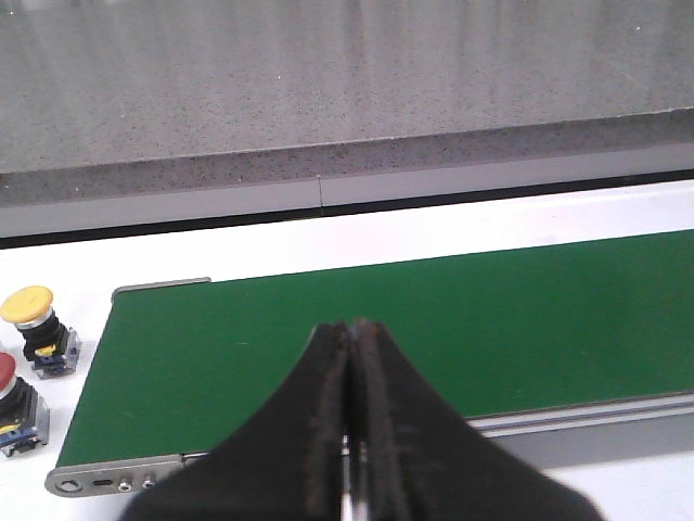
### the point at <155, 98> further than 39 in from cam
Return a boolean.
false

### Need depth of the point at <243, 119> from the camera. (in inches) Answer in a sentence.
The depth of the point at <243, 119> is 23.6 in.

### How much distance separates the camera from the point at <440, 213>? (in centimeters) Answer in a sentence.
The point at <440, 213> sits 60.0 cm from the camera.

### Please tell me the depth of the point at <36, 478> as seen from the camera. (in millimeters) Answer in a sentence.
The point at <36, 478> lies at roughly 381 mm from the camera.

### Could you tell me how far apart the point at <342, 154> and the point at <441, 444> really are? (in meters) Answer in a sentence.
From the point at <342, 154> to the point at <441, 444> it is 0.503 m.

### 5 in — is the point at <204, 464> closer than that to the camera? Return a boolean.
true

